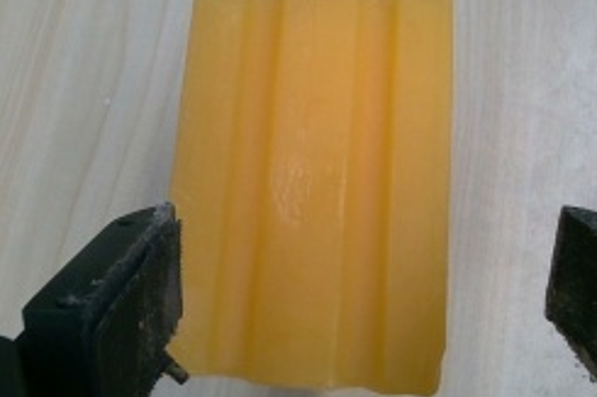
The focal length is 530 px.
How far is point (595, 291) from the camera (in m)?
0.086
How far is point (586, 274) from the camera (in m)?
0.088
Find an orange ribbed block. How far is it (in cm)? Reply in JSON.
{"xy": [310, 174], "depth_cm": 13.1}
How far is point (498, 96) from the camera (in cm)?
22.2
